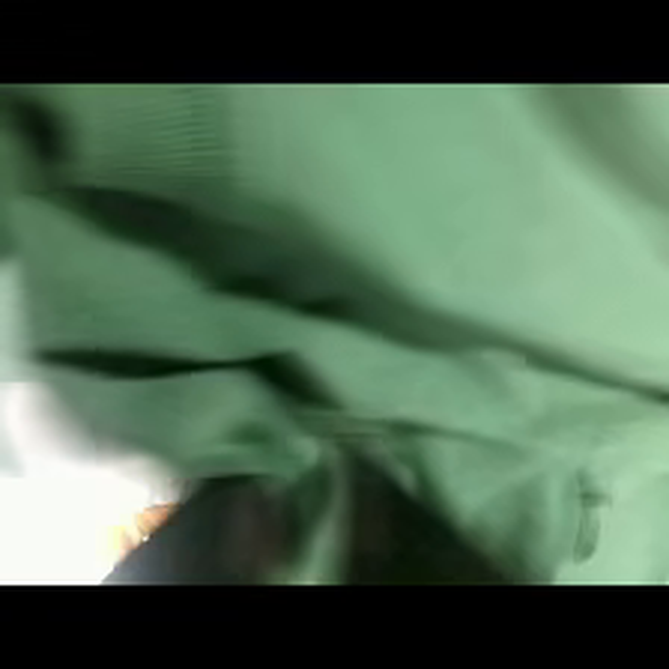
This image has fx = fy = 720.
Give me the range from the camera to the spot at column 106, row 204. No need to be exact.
139 mm
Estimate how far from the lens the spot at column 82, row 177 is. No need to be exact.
135 mm
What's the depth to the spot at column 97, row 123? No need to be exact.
131 mm
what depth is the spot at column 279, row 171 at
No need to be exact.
158 mm
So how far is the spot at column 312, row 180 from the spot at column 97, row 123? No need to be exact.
51 mm
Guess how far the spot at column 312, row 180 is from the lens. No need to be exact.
164 mm
